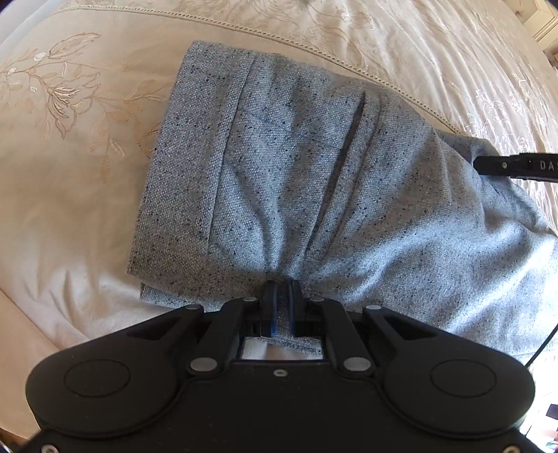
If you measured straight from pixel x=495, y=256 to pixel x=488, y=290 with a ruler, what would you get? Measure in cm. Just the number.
3.0
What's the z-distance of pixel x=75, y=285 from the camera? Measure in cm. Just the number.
12.7
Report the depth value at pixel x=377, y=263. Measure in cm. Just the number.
14.7
